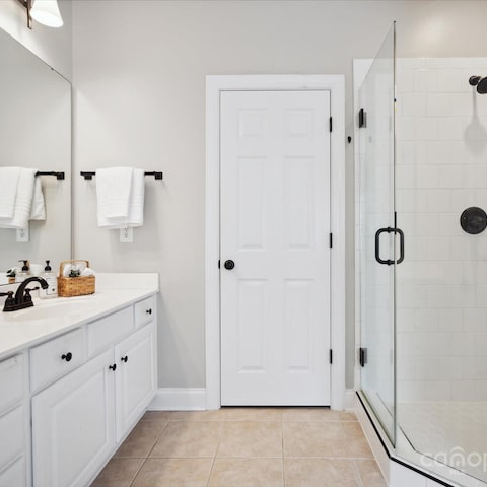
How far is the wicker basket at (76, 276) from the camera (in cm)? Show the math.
Opposite edges: (57, 278), (96, 278)
True span: about 22.5 cm
Apparent span = 96 - 57 = 39 px
Focal length: about 310 px
Distance from the camera = focal length * true span / apparent span = 310 * 22.5 / 39 = 178.8 cm
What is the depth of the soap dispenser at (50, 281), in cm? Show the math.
Opposite edges: (49, 260), (48, 297)
True span: about 21.5 cm
Apparent span = sqrt((49 - 48)^2 + (297 - 260)^2) = 37 px
Distance from the camera = focal length * true span / apparent span = 310 * 21.5 / 37 = 180.1 cm
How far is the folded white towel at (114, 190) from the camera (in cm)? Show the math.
Opposite edges: (115, 167), (114, 219)
True span: about 32.8 cm
Apparent span = sqrt((115 - 114)^2 + (219 - 167)^2) = 52 px
Distance from the camera = focal length * true span / apparent span = 310 * 32.8 / 52 = 195.5 cm
